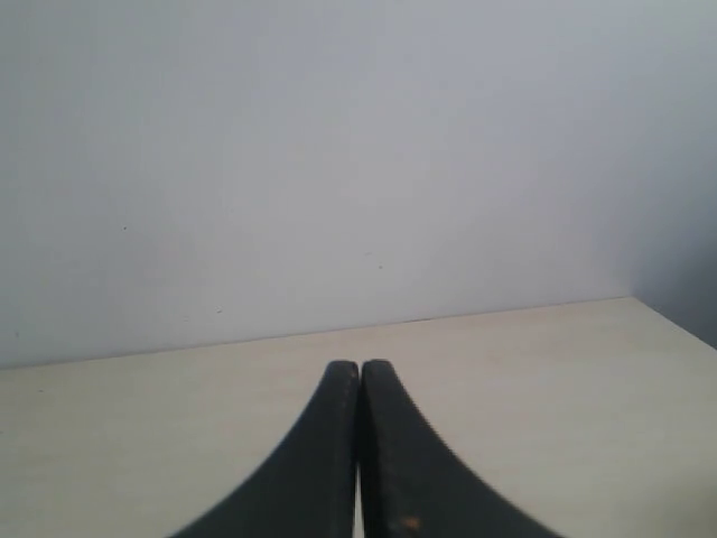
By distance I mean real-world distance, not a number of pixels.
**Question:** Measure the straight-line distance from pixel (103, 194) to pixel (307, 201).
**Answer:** Just about 9.0 inches.

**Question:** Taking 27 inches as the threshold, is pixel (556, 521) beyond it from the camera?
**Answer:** no

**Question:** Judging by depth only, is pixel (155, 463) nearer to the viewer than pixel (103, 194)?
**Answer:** yes

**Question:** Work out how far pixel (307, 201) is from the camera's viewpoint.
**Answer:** The camera is 25.7 inches from pixel (307, 201).

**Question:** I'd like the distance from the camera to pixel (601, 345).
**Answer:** Maybe 24.5 inches.

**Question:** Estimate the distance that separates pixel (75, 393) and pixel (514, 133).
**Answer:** I'd say 22.7 inches.

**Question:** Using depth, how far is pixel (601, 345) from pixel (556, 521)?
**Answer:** Best guess: 10.9 inches.

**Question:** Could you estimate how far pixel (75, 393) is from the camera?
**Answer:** Estimated at 24.3 inches.

